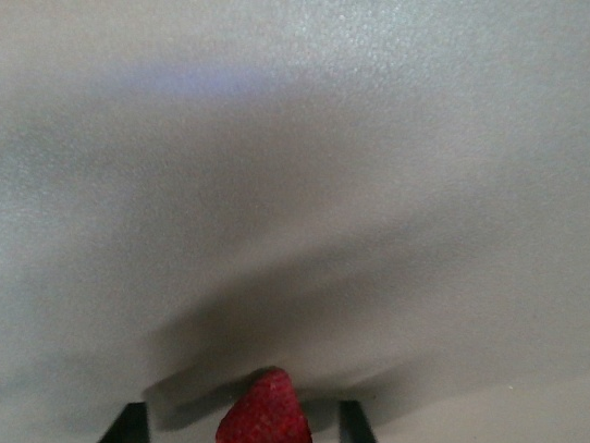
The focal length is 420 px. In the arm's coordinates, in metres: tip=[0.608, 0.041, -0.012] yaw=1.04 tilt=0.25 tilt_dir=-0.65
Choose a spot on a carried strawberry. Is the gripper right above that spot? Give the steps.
Carried strawberry: at (262, 435)
Where the gripper would land: (243, 416)
Error right in the image ~ 0.009 m
Error up in the image ~ 0.012 m, after correcting for the viewing angle (in raw pixels, the point is below the landing spot)
Image right, in the arm's axes = (cos(yaw), sin(yaw)) = (cos(1.04), sin(1.04)) = (0.506, 0.862)
Image up, in the arm's axes = (-sin(yaw), cos(yaw)) = (-0.862, 0.506)
Move = error right * image right + error up * image up = 0.009 * (0.506, 0.862) + 0.012 * (-0.862, 0.506) = (-0.006, 0.014) m
New position = tip + move = (0.608, 0.041) + (-0.006, 0.014) = (0.602, 0.055) m
Distance to move = sqrt((-0.006)**2 + 0.014**2) = 0.015 m
Lined up (within 0.02 m)? 0.015 < 0.02, so yes
